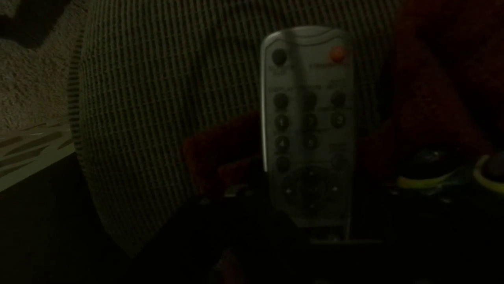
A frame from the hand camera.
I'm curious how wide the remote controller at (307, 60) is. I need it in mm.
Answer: 47
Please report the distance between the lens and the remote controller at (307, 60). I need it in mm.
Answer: 141
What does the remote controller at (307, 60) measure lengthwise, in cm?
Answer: 10.1
